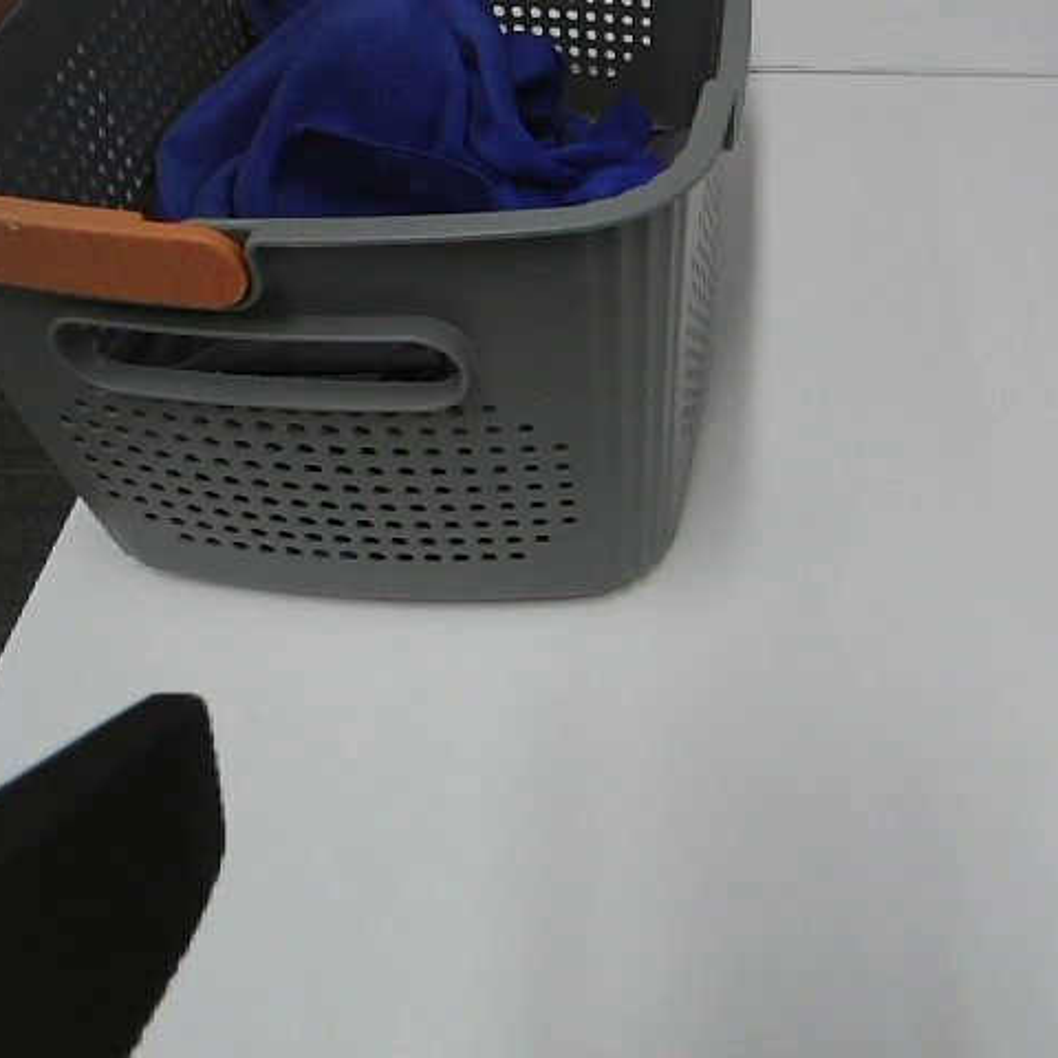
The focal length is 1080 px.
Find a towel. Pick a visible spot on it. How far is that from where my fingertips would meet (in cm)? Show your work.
Where the fingertips would meet: pixel (652, 767), depth: about 12.1 cm
Towel: pixel (395, 109), depth: about 48.7 cm
Ahead = object depth - fingertip depth = 48.7 - 12.1 = 36.6 cm
Right of the fingertips: about -11.4 cm
Down from the fingertips: about -19.7 cm
Distance = sqrt(ahead^2 + right^2 + down^2) = sqrt(36.6^2 + (-11.4)^2 + (-19.7)^2) = 43.1 cm
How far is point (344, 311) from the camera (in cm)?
29.8
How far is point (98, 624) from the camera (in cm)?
42.5
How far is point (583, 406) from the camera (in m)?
0.337
